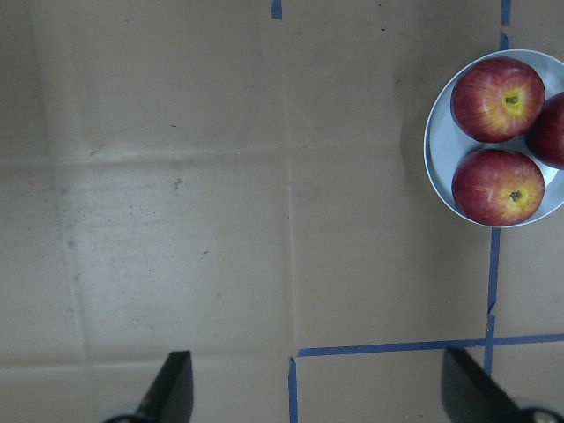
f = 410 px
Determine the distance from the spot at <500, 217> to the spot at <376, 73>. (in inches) 7.4 in
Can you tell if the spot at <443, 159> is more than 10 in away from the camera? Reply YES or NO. YES
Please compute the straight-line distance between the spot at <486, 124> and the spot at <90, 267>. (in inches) 17.1 in
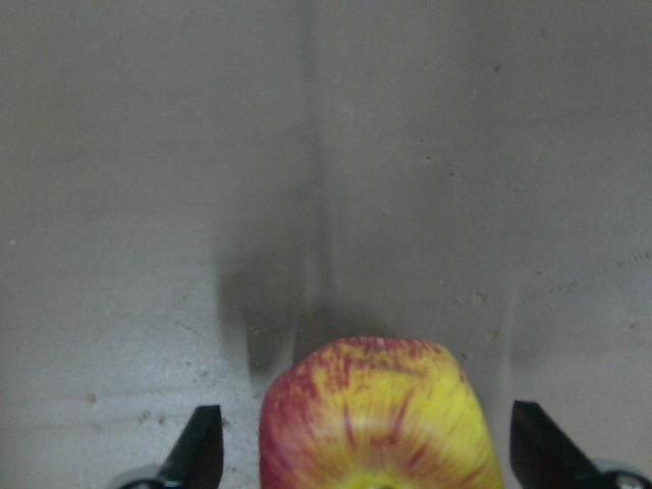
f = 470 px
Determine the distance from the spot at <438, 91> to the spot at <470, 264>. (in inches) 2.3 in
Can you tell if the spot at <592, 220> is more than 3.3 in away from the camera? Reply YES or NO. YES
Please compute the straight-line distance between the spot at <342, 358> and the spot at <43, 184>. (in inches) 4.5 in
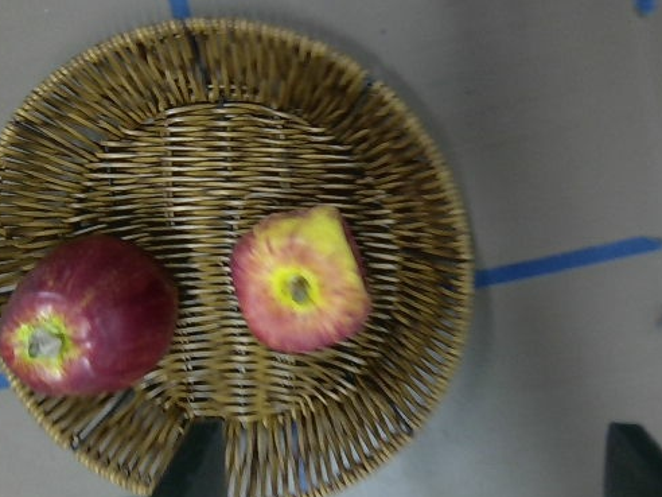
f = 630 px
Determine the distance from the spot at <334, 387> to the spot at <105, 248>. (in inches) 5.8 in
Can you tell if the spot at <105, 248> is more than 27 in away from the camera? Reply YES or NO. NO
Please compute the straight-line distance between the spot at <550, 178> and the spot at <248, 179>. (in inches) 6.5 in
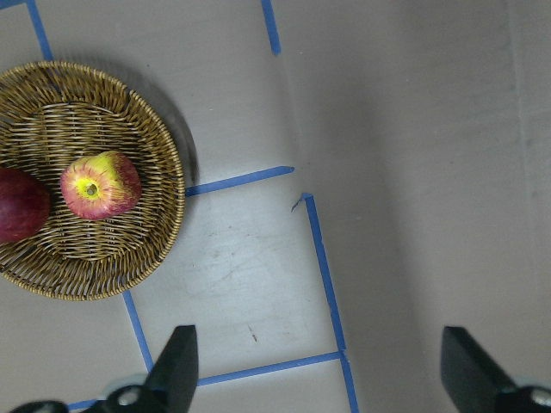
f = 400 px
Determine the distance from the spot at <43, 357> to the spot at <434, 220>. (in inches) 20.2 in
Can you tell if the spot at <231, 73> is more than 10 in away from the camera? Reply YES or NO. YES
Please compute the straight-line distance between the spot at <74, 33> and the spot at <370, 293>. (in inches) 17.3 in
